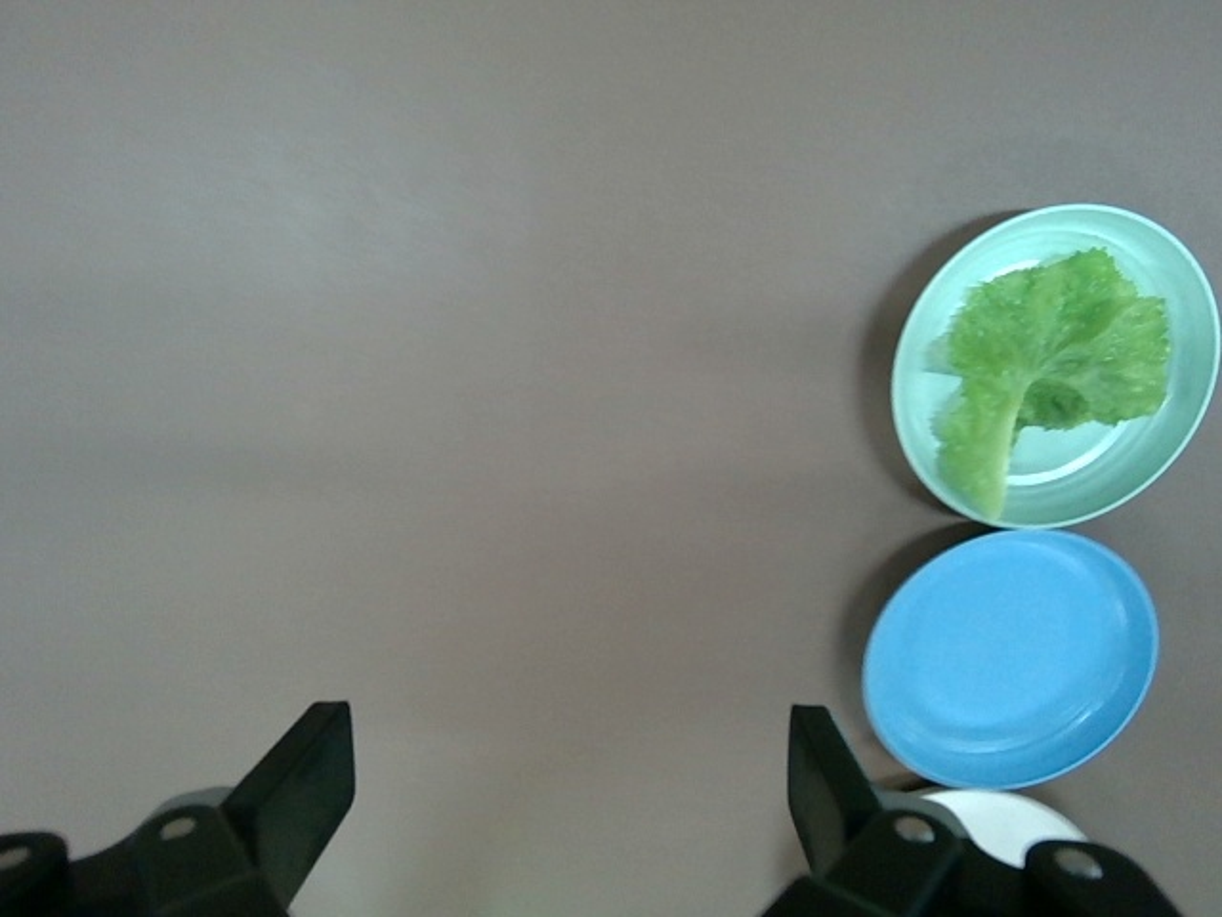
the empty blue plate - width = 20.1 centimeters
camera-to-empty blue plate distance = 51.9 centimeters
